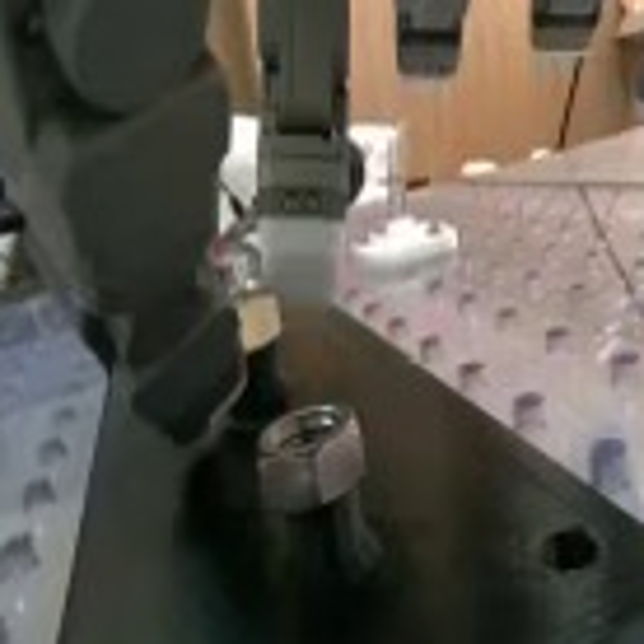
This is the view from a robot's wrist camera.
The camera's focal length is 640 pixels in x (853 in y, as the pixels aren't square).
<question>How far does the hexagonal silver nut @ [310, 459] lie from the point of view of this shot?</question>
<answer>7.7 centimetres.</answer>
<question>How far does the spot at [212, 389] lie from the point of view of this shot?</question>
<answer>10.3 centimetres.</answer>
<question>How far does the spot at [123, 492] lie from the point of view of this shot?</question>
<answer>12.0 centimetres.</answer>
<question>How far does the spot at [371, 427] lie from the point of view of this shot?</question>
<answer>11.8 centimetres.</answer>
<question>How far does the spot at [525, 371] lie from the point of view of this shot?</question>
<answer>14.1 centimetres.</answer>
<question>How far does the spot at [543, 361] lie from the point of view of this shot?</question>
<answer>14.3 centimetres.</answer>
